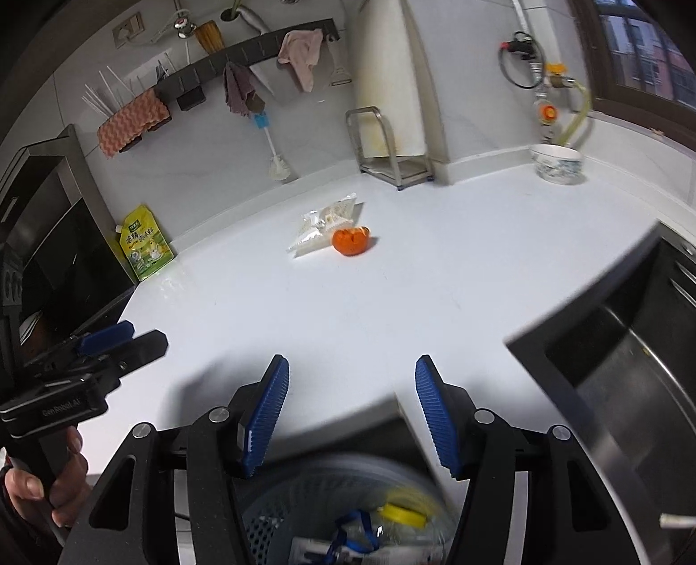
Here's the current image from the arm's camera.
<question>Please tell me the depth of point 132,422 as seen from the camera. Measure in mm.</question>
<answer>220 mm</answer>
<question>Find the depth of point 420,246. Measure in mm.</question>
<answer>331 mm</answer>
<question>Could you estimate how far point 249,485 is from the camera? Measure in mm.</question>
<answer>207 mm</answer>
<question>Which is further off, point 493,208 or point 435,147?</question>
<answer>point 435,147</answer>
